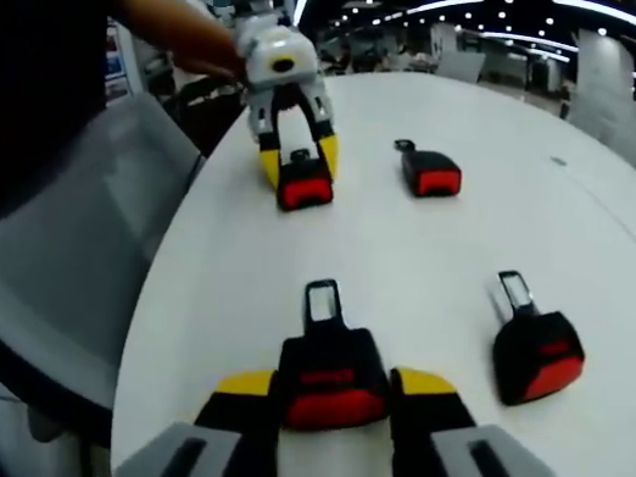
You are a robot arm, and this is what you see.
Prompt: which one closer to camera, the spot at (226, 148) or the spot at (289, 303)? Tell me briefly.
Response: Going with the spot at (289, 303).

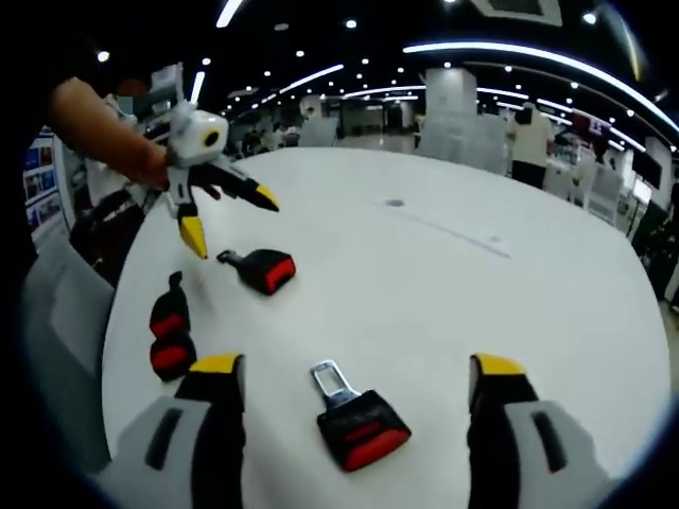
Prompt: which one closer to camera, the spot at (289, 440) or the spot at (368, 206)? Tell me briefly.
Response: Going with the spot at (289, 440).

